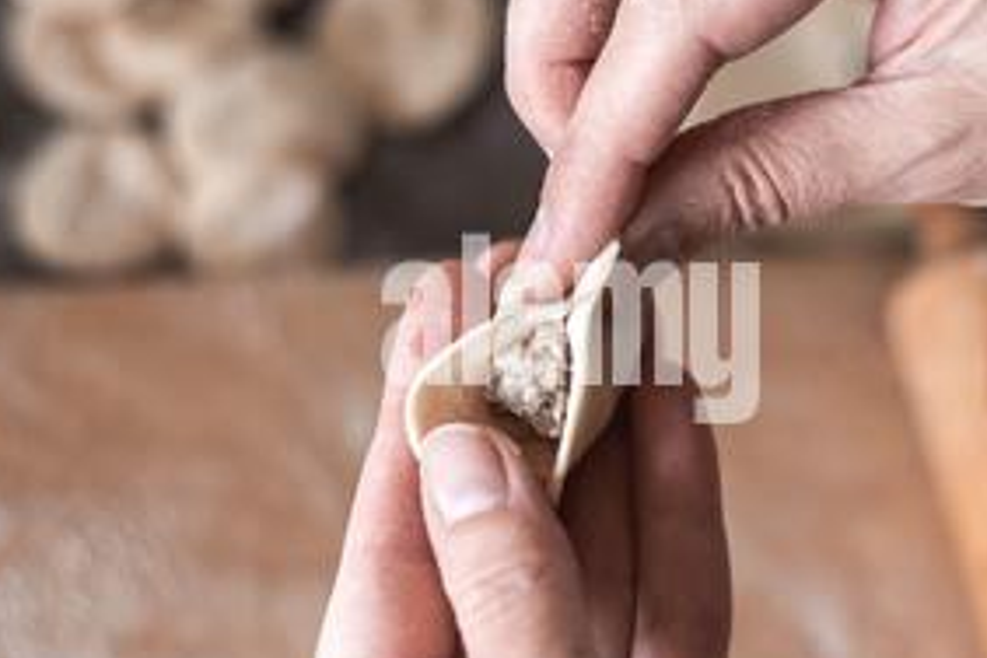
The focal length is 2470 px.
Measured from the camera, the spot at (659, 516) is 47 cm away.
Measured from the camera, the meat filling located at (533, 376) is 45 cm away.
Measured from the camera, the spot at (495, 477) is 41 cm away.
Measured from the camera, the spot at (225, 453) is 59 cm away.
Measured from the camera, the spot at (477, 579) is 40 cm away.
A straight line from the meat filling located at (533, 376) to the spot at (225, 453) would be 16 cm long.
